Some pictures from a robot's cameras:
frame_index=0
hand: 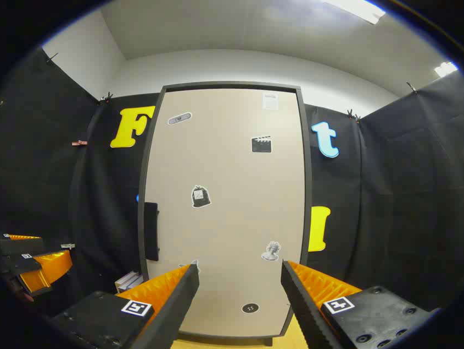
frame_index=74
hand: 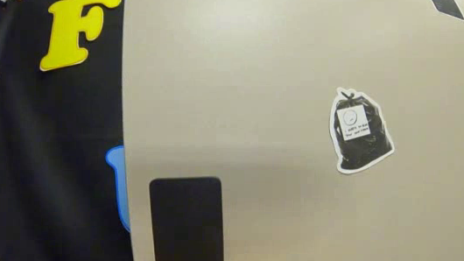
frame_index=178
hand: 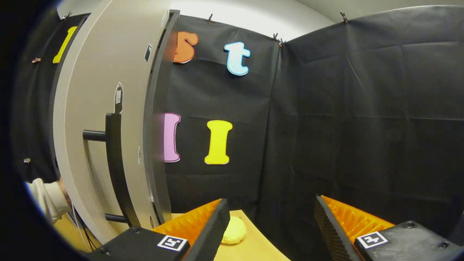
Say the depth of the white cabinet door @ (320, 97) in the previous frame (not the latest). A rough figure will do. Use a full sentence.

The distance from the camera to the white cabinet door @ (320, 97) in the previous frame (not the latest) comes out to 17 centimetres.

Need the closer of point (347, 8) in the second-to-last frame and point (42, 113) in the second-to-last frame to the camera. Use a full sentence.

Of point (347, 8) in the second-to-last frame and point (42, 113) in the second-to-last frame, nearest the camera position is point (347, 8) in the second-to-last frame.

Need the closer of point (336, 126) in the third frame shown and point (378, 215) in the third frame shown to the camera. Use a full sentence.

Measured from the camera, the closer of point (336, 126) in the third frame shown and point (378, 215) in the third frame shown is point (378, 215) in the third frame shown.

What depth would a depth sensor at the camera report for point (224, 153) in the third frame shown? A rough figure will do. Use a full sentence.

From the lens, point (224, 153) in the third frame shown is about 117 centimetres away.

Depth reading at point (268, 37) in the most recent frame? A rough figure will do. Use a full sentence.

The camera is separated from point (268, 37) in the most recent frame by 122 centimetres.

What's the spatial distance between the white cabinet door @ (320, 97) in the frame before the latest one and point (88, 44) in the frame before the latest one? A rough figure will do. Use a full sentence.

From the white cabinet door @ (320, 97) in the frame before the latest one to point (88, 44) in the frame before the latest one it is 87 centimetres.

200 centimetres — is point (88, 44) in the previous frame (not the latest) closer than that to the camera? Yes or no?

yes

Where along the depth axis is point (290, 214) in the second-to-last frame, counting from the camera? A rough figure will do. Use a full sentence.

The camera depth at point (290, 214) in the second-to-last frame is 16 centimetres.

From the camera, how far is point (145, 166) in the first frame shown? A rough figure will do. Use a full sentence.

The camera depth at point (145, 166) in the first frame shown is 38 centimetres.

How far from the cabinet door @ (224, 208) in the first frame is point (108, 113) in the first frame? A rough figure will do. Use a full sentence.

Going straight from point (108, 113) in the first frame to the cabinet door @ (224, 208) in the first frame covers 127 centimetres.

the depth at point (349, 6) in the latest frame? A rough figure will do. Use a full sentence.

From the look of it, point (349, 6) in the latest frame is 121 centimetres from the camera.

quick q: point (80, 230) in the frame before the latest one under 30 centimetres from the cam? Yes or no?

no

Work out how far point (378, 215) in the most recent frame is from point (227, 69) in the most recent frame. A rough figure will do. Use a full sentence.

The direct distance between point (378, 215) in the most recent frame and point (227, 69) in the most recent frame works out to 127 centimetres.

